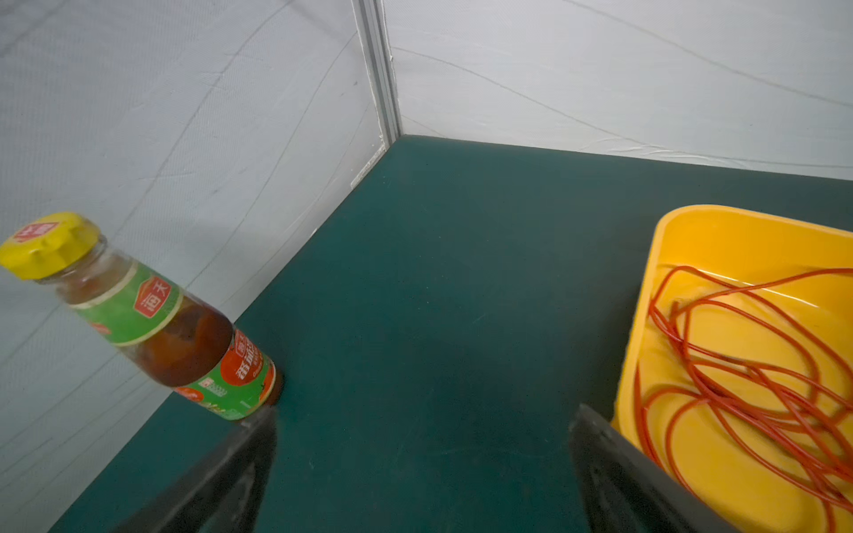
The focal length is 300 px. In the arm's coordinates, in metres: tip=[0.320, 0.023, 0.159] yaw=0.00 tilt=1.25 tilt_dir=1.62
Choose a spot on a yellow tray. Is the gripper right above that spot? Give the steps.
Yellow tray: pixel (747, 247)
Spot straight below the gripper: (447, 506)
Offset right in the image: about 0.270 m
Offset up in the image: about 0.152 m
Image right, in the arm's axes = (cos(yaw), sin(yaw)) = (cos(0.00), sin(0.00)) = (1.000, 0.000)
Image up, in the arm's axes = (-sin(yaw), cos(yaw)) = (0.000, 1.000)
Move = offset right * image right + offset up * image up = 0.270 * (1.000, 0.000) + 0.152 * (0.000, 1.000) = (0.270, 0.152) m
New position = tip + move = (0.320, 0.023) + (0.270, 0.152) = (0.590, 0.175) m
Distance to move = sqrt(0.270^2 + 0.152^2) = 0.310 m
Lined up (within 0.02 m)? 0.310 >= 0.02, so no
